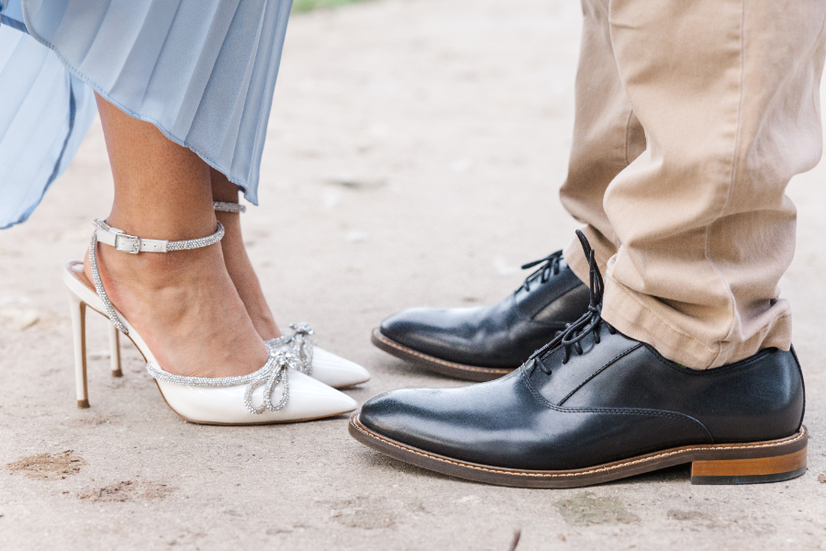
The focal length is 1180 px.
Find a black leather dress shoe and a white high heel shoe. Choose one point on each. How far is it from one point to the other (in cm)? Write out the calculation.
Black leather dress shoe: at (599, 416), depth ~ 75.2 cm
White high heel shoe: at (195, 388), depth ~ 83.3 cm
Offset across the image ~ 27.2 cm
Depth offset = 83.3 - 75.2 = 8.1 cm
Total distance = sqrt(offset across the image**2 + depth offset**2) = sqrt(27.2**2 + 8.1**2) = 28.4 cm
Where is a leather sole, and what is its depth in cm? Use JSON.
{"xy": [701, 463], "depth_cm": 75.3}
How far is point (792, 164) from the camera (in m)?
0.70
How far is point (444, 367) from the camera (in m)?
0.94
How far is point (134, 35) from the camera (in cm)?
76.6
